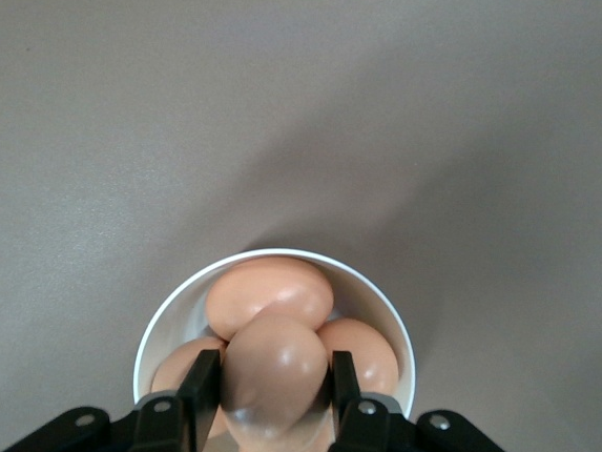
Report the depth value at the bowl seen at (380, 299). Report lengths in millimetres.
174mm

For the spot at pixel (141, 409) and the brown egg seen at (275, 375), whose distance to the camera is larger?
the brown egg seen at (275, 375)

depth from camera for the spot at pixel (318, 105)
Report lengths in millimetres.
203mm

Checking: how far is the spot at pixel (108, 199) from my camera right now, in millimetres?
202mm

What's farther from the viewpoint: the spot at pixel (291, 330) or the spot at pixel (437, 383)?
the spot at pixel (437, 383)

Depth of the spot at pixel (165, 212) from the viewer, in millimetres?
205mm

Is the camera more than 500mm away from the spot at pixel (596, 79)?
nope

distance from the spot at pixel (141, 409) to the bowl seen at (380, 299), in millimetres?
101mm

